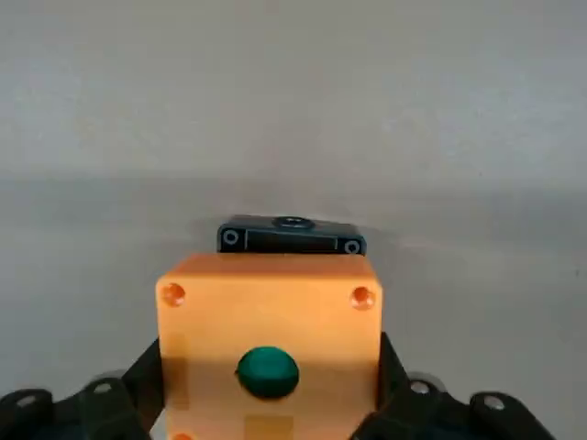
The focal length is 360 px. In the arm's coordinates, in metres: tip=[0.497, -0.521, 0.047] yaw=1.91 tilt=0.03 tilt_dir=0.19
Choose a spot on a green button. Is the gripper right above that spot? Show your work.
Green button: at (268, 372)
Spot straight below the gripper: (276, 340)
Error right in the image: about 0.000 m
Error up in the image: about 0.002 m
Image right, in the arm's axes = (cos(yaw), sin(yaw)) = (cos(1.91), sin(1.91)) = (-0.333, 0.943)
Image up, in the arm's axes = (-sin(yaw), cos(yaw)) = (-0.943, -0.333)
Move = error right * image right + error up * image up = 0.000 * (-0.333, 0.943) + 0.002 * (-0.943, -0.333) = (-0.002, -0.001) m
New position = tip + move = (0.497, -0.521) + (-0.002, -0.001) = (0.495, -0.522) m
Distance to move = sqrt((-0.002)^2 + (-0.001)^2) = 0.002 m
Lined up (within 0.02 m)? 0.002 < 0.02, so yes
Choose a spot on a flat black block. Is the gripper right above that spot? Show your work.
Flat black block: at (293, 236)
Spot straight below the gripper: (276, 340)
Error right in the image: about 0.008 m
Error up in the image: about 0.043 m
Image right, in the arm's axes = (cos(yaw), sin(yaw)) = (cos(1.91), sin(1.91)) = (-0.333, 0.943)
Image up, in the arm's axes = (-sin(yaw), cos(yaw)) = (-0.943, -0.333)
Move = error right * image right + error up * image up = 0.008 * (-0.333, 0.943) + 0.043 * (-0.943, -0.333) = (-0.043, -0.007) m
New position = tip + move = (0.497, -0.521) + (-0.043, -0.007) = (0.454, -0.528) m
Distance to move = sqrt((-0.043)^2 + (-0.007)^2) = 0.044 m
Lined up (within 0.02 m)? 0.044 >= 0.02, so no
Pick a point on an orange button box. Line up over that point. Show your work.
Orange button box: at (266, 311)
Spot straight below the gripper: (276, 340)
Error right in the image: about -0.001 m
Error up in the image: about 0.026 m
Image right, in the arm's axes = (cos(yaw), sin(yaw)) = (cos(1.91), sin(1.91)) = (-0.333, 0.943)
Image up, in the arm's axes = (-sin(yaw), cos(yaw)) = (-0.943, -0.333)
Move = error right * image right + error up * image up = -0.001 * (-0.333, 0.943) + 0.026 * (-0.943, -0.333) = (-0.024, -0.010) m
New position = tip + move = (0.497, -0.521) + (-0.024, -0.010) = (0.473, -0.531) m
Distance to move = sqrt((-0.024)^2 + (-0.010)^2) = 0.026 m
Already lined up (within 0.02 m)? 0.026 >= 0.02, so no
